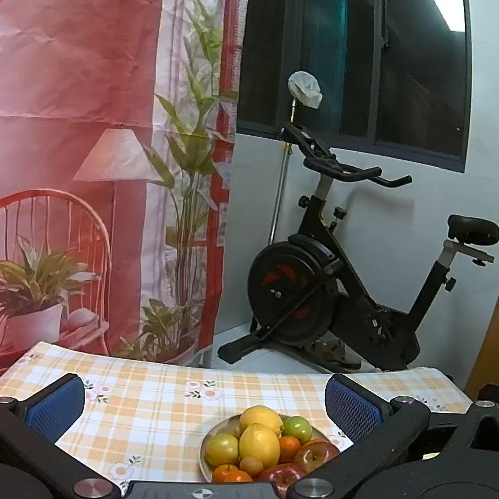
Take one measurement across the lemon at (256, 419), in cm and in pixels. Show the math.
Actual size ≈ 6.1 cm
Opposite edges: (239, 418), (282, 422)
Size in the image = sqrt((282 - 239)^2 + (422 - 418)^2) = 43 px
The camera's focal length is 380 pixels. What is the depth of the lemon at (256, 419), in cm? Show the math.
Distance from the camera = focal length * actual size / size in the image = 380 * 6.1 / 43 = 53.9 cm
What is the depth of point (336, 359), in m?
1.64
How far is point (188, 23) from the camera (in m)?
0.82
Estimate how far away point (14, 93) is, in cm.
54.2
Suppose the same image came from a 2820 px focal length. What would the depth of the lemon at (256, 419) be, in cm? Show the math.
Distance from the camera = focal length * actual size / size in the image = 2820 * 6.1 / 43 = 400.0 cm
